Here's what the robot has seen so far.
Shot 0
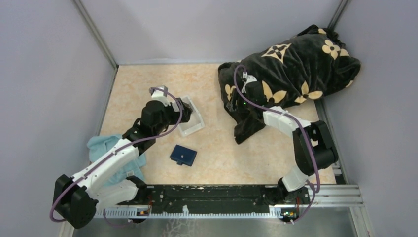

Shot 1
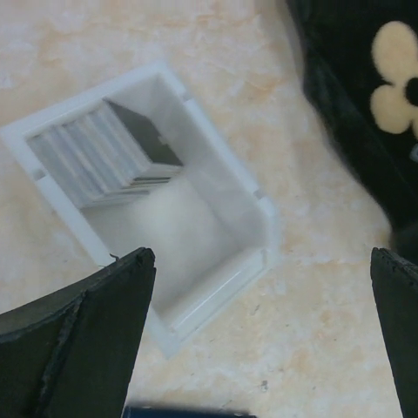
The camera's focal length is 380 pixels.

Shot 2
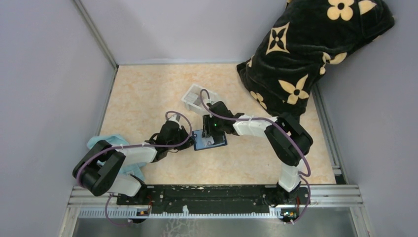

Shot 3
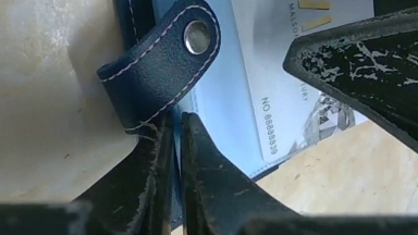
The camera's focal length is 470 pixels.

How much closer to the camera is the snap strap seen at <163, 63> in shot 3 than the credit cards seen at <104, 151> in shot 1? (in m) 0.116 m
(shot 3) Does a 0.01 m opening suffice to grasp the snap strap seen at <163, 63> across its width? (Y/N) N
